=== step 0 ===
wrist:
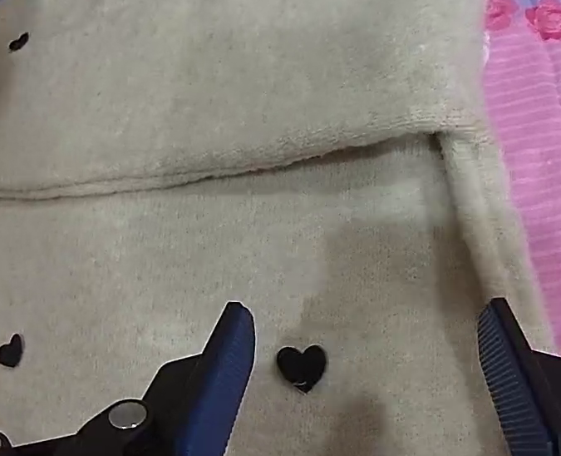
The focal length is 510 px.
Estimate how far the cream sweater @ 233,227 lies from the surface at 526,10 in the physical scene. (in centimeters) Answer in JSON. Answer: {"value_cm": 18.4}
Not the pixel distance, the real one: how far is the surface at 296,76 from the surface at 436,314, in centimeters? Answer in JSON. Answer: {"value_cm": 13.6}
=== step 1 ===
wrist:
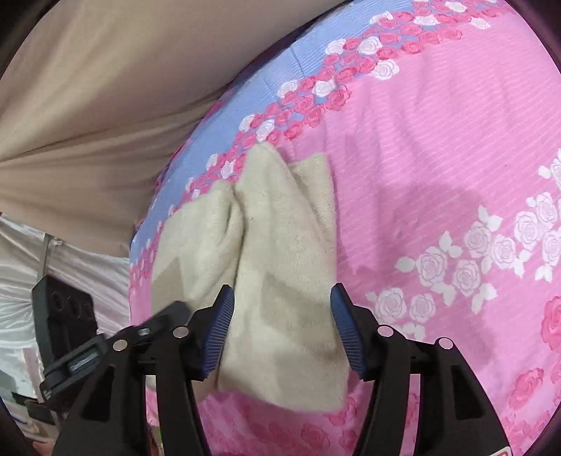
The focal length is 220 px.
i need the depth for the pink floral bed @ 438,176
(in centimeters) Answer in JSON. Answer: {"value_cm": 13.6}
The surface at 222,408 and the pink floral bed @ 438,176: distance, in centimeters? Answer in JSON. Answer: {"value_cm": 42.2}
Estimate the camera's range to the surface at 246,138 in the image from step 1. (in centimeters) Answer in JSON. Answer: {"value_cm": 33.1}
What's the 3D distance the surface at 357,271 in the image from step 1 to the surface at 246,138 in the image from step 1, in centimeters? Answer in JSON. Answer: {"value_cm": 27.4}
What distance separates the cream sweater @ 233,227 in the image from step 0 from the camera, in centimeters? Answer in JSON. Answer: {"value_cm": 22.4}
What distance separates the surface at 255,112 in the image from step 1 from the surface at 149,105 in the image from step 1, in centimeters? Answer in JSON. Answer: {"value_cm": 29.3}
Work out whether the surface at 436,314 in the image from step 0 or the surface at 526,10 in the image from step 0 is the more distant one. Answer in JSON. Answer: {"value": "surface at 526,10 in the image from step 0"}
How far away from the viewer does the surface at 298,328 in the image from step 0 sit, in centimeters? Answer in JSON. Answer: {"value_cm": 19.4}
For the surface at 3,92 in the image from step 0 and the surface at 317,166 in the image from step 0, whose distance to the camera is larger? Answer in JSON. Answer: {"value": "surface at 3,92 in the image from step 0"}
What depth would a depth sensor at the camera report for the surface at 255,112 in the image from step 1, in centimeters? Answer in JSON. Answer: {"value_cm": 32.1}
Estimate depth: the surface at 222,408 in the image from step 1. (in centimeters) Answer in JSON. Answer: {"value_cm": 26.9}
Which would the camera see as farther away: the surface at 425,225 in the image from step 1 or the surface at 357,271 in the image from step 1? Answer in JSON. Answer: {"value": "surface at 357,271 in the image from step 1"}
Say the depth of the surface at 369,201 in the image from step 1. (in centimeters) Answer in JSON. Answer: {"value_cm": 17.8}
